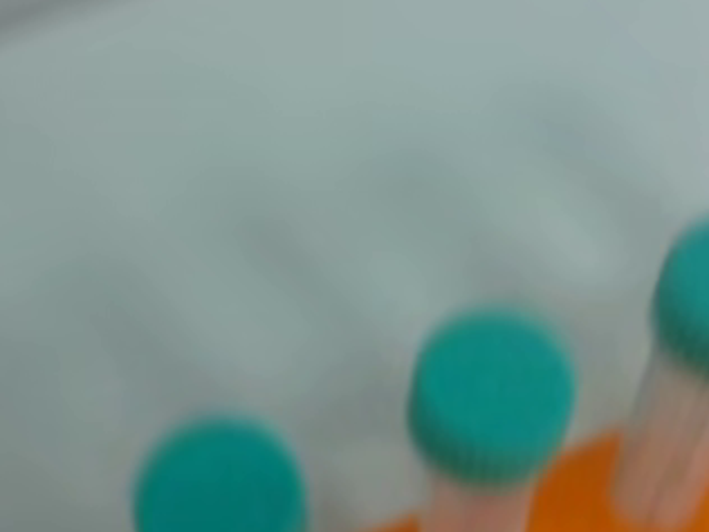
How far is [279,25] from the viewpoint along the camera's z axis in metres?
0.388

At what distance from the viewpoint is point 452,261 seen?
34.6 centimetres

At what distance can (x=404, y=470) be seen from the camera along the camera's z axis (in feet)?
1.042

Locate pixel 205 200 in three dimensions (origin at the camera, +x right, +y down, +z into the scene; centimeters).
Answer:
(-3.9, -1.7, 35.4)

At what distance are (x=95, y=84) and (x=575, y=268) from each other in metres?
0.139

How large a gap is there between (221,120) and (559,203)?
93mm

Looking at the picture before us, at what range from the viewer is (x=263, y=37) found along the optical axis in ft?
1.266

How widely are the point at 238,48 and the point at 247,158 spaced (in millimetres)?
39

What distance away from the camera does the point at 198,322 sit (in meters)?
0.335

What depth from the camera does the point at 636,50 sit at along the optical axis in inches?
15.13

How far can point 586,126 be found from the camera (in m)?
0.370

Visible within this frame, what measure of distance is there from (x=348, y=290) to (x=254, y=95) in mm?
67

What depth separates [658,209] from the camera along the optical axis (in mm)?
358

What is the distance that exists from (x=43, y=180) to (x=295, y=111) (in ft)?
0.225

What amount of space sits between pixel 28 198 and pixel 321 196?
0.075 m

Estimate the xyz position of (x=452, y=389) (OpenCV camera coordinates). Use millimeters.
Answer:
(13, 16, 177)

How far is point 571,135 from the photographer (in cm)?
36.8

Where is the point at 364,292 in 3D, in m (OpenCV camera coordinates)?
(0.003, 0.007, 0.341)
